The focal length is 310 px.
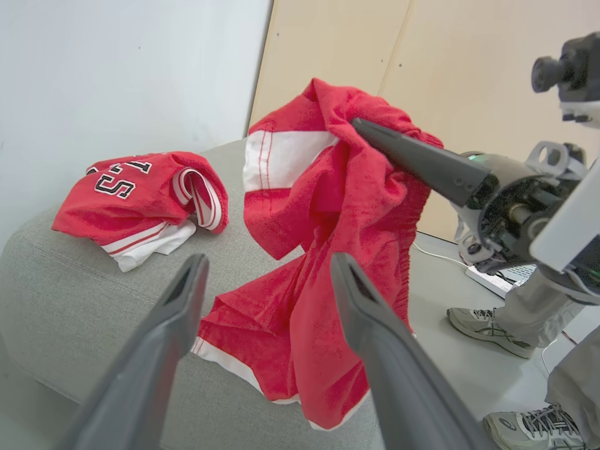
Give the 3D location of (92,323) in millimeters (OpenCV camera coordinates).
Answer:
(-236, 113, 315)

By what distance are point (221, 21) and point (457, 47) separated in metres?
0.880

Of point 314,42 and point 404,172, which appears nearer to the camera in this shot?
point 404,172

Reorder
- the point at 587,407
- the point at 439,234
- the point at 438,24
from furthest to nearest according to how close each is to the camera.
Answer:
the point at 439,234 > the point at 438,24 > the point at 587,407

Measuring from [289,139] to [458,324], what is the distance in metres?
0.965

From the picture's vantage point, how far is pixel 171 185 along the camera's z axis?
13.32 inches

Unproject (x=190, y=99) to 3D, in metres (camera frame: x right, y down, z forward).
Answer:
(-0.368, -0.424, 1.005)

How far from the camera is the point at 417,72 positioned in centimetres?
128.3

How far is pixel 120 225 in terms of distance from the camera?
317 mm

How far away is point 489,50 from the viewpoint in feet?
3.968

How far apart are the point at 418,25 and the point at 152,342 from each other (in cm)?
148.2

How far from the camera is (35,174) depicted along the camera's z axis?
0.558m

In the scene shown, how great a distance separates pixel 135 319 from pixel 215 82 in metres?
1.042

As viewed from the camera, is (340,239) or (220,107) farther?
(220,107)

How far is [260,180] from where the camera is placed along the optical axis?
19.8 cm

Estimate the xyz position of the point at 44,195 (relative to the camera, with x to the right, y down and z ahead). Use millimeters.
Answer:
(-552, -65, 590)

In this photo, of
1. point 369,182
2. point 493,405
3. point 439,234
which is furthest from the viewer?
point 439,234

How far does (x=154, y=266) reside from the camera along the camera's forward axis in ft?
1.129

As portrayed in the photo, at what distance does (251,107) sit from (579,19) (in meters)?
1.275

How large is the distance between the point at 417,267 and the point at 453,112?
64.3 centimetres

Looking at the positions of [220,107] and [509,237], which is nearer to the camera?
[509,237]

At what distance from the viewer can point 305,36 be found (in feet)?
4.332

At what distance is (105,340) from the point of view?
315mm
